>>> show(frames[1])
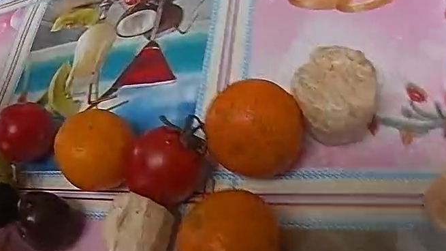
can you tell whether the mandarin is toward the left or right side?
left
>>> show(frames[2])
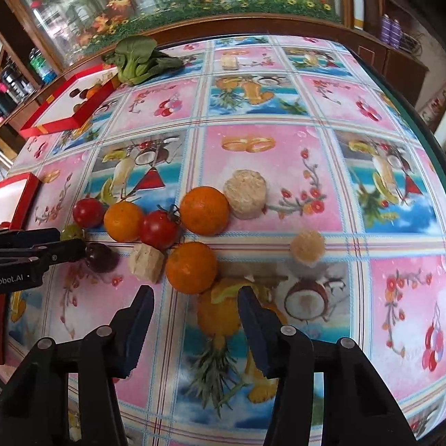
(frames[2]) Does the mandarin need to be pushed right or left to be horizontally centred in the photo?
right
